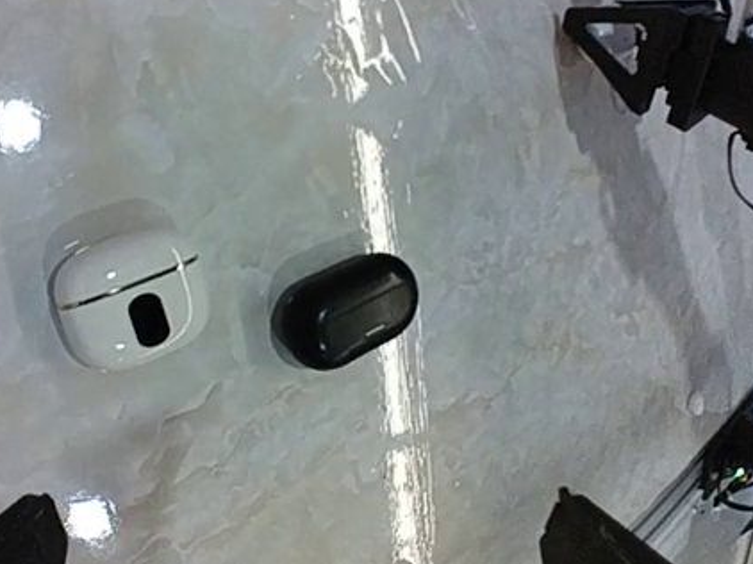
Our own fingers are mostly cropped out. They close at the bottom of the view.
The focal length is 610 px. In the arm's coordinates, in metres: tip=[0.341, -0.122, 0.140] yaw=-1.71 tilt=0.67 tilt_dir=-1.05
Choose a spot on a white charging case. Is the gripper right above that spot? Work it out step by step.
White charging case: pixel (129, 295)
Going straight down, the gripper lands at: (111, 368)
Gap right in the picture: about 0.007 m
Gap up in the picture: about 0.025 m
Picture right, in the arm's axes = (cos(yaw), sin(yaw)) = (cos(-1.71), sin(-1.71)) = (-0.139, -0.990)
Picture up, in the arm's axes = (-sin(yaw), cos(yaw)) = (0.990, -0.139)
Move = gap right * picture right + gap up * picture up = 0.007 * (-0.139, -0.990) + 0.025 * (0.990, -0.139) = (0.024, -0.010) m
New position = tip + move = (0.341, -0.122) + (0.024, -0.010) = (0.365, -0.132) m
Distance to move = sqrt(0.024^2 + (-0.010)^2) = 0.026 m
Lined up (within 0.02 m)? 0.026 >= 0.02, so no
